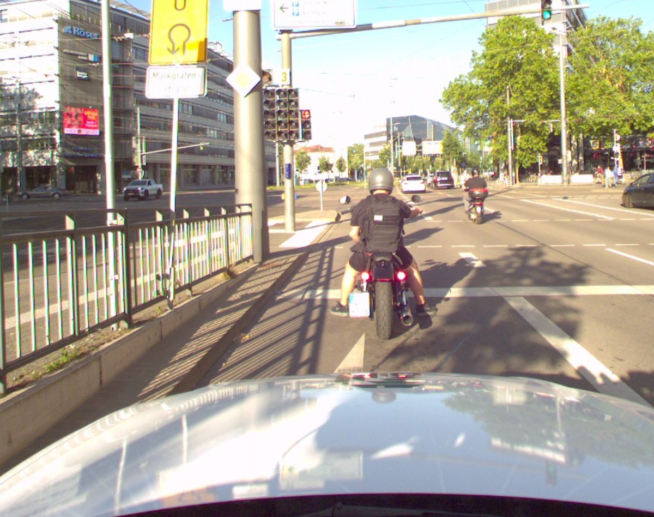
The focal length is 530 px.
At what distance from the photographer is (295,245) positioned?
11434 mm

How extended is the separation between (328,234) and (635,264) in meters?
7.21

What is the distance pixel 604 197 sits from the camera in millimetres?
27253

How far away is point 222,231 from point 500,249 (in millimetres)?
5783

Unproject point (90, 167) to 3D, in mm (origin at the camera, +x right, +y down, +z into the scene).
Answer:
(-32808, -12934, 76160)

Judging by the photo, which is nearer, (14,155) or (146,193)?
(146,193)

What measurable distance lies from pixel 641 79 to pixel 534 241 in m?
58.9

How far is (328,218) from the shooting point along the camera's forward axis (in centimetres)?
1732

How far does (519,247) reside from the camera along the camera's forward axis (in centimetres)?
1043

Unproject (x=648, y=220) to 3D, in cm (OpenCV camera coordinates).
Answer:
(1010, -116, 1576)

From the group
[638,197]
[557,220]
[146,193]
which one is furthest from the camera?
[146,193]

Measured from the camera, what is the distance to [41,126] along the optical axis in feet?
219

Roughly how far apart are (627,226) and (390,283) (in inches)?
479

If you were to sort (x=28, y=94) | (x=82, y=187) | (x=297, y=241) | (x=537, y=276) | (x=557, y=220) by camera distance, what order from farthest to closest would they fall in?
(x=82, y=187) > (x=28, y=94) > (x=557, y=220) > (x=297, y=241) > (x=537, y=276)

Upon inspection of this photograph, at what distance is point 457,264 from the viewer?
879 cm

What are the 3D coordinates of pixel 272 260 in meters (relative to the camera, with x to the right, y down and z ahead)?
(-0.86, 0.00, 9.05)

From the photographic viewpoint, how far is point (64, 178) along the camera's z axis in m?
67.4

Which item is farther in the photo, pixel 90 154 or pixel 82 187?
pixel 82 187

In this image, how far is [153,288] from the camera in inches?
200

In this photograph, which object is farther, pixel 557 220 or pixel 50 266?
pixel 557 220

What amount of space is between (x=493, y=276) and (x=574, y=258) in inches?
98.1

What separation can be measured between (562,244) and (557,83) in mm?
52548

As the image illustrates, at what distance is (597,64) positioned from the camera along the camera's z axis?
57.4 m
